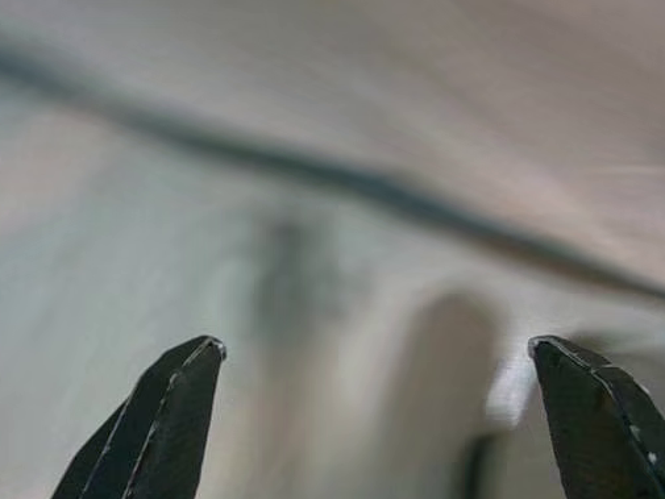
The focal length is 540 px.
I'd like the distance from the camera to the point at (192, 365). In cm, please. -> Somewhere near 9.0cm.
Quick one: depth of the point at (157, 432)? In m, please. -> Approximately 0.079m.
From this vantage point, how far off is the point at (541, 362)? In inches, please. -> I'd estimate 4.3in.
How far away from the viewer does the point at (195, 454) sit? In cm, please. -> That's 9.5cm.
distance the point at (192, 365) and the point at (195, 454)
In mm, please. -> About 18mm.
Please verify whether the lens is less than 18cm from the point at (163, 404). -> yes
